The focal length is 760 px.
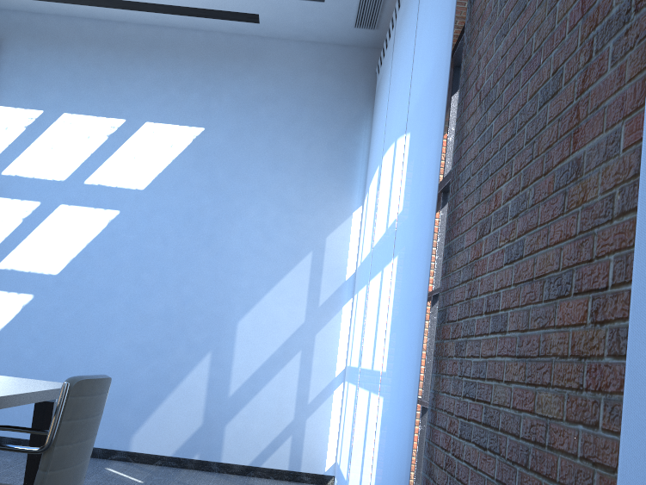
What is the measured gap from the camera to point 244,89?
712 cm

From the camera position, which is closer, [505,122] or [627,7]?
[627,7]

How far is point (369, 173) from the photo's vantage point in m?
6.68

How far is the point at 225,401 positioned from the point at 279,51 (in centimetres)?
325

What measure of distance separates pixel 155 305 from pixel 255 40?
2.62 metres

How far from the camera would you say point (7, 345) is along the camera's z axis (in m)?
6.67

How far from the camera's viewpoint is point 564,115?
1.88 metres

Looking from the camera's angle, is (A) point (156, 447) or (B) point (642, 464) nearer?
(B) point (642, 464)

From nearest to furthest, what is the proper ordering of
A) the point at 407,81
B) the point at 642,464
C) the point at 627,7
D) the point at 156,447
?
the point at 642,464
the point at 627,7
the point at 407,81
the point at 156,447

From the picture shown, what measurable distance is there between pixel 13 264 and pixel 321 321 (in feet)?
9.34

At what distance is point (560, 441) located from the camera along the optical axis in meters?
1.62

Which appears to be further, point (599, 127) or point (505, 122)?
point (505, 122)

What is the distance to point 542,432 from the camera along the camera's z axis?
5.69 feet

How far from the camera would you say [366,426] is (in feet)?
15.1

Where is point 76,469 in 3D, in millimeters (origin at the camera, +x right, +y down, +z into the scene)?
(-1002, 921, 2994)

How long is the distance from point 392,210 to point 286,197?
254 centimetres

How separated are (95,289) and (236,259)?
1.31 m

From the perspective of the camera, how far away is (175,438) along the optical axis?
662 centimetres

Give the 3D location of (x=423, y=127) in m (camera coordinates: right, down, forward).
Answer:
(0.47, -0.54, 3.69)

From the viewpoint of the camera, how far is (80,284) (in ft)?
22.2

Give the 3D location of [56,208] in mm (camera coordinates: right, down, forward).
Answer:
(-2440, -317, 6874)

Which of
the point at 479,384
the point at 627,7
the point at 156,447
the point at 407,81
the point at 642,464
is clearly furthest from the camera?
the point at 156,447

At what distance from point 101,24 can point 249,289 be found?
9.35 feet
